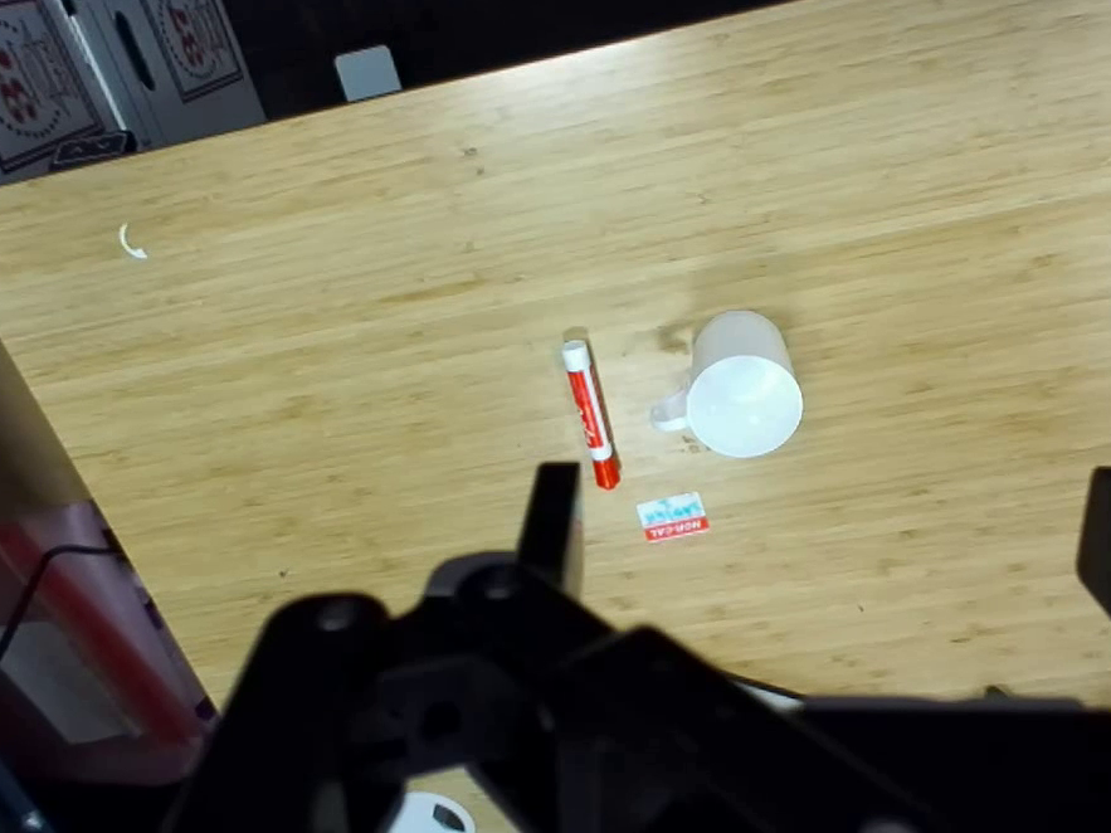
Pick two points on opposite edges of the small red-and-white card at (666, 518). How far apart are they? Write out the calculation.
Physical span ≈ 5.2 cm
Edge pixels: (641, 524), (705, 511)
Span in pixels = √((705 - 641)² + (524 - 511)²) = 65 px
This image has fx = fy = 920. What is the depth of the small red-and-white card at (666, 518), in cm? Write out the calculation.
Depth = focal length × physical span / span in pixels = 920 × 5.2 / 65 = 73.6 cm
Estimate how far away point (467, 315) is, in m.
0.648
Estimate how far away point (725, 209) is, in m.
0.602
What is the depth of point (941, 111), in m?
0.567
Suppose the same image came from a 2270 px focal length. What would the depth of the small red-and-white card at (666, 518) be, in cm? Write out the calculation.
Depth = focal length × physical span / span in pixels = 2270 × 5.2 / 65 = 181.6 cm
